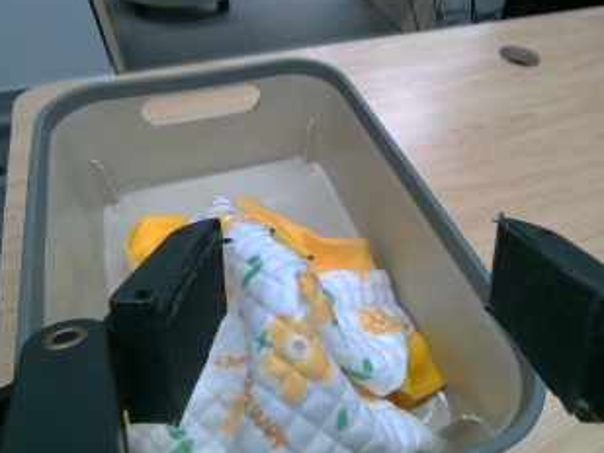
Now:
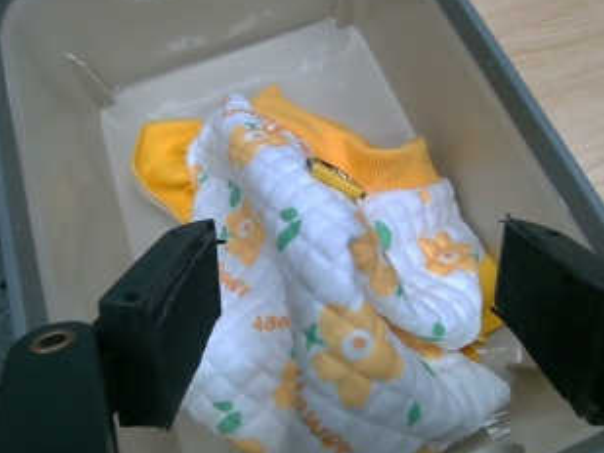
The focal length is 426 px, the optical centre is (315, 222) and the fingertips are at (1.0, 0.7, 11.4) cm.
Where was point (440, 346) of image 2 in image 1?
[371, 390]
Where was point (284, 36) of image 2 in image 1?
[262, 165]
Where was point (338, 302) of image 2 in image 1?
[285, 313]
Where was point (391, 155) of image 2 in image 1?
[339, 243]
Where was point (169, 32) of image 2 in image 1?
[173, 153]
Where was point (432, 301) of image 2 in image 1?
[364, 345]
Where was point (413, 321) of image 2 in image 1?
[345, 351]
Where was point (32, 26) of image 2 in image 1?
[75, 134]
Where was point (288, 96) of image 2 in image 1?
[261, 203]
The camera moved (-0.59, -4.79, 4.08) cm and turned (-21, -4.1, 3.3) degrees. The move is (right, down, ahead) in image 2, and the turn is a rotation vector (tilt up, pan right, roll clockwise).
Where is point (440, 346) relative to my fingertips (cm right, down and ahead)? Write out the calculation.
Same point in image 1: (371, 390)
Lens distortion: small
With the camera's turn undone = (371, 390) rotated by (21, 4.1, -3.3) degrees = (402, 223)
Parallax in y = 223 - 346 = -123 px
Pixels from centre = 223 - 222 = 1 px
Depth = (focal length · move down - pixels from centre · move ahead) / parallax = (426 · (-4.79) - 1 · 4.08) / (-123) = (-2040.54 - 4.08) / (-123) = -2044.62 / (-123) = 16.6 cm
Right of the camera = (x - centre x) · depth / focal length = (440 - 315) · 16.6 / 426 = 4.9 cm
Down from the camera = (y - centre y) · depth / focal length = (346 - 222) · 16.6 / 426 = 4.8 cm
From the fingertips = (right, down, depth) - fingertips = (4.9, 4.8, 16.6) - (1.0, 0.7, 11.4) = (3.9, 4.1, 5.2) cm
Between the fingers? no
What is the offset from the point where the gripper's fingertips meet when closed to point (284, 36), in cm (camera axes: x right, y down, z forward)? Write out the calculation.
Same point in image 1: (262, 165)
Lens distortion: small
With the camera's turn undone = (262, 165) rotated by (21, 4.1, -3.3) degrees = (280, -6)
Parallax in y = -6 - 36 = -42 px
Pixels from centre = -6 - 222 = -228 px
Depth = (focal length · move down - pixels from centre · move ahead) / parallax = (426 · (-4.79) - (-228) · 4.08) / (-42) = (-2040.54 - (-930.24)) / (-42) = -1110.3 / (-42) = 26.4 cm
Right of the camera ≈ -1.9 cm
Down from the camera ≈ -11.7 cm
From the fingertips = (right, down, depth) - fingertips = (-1.9, -11.7, 26.4) - (1.0, 0.7, 11.4) = (-2.9, -12.4, 15.0) cm
Between the fingers? no
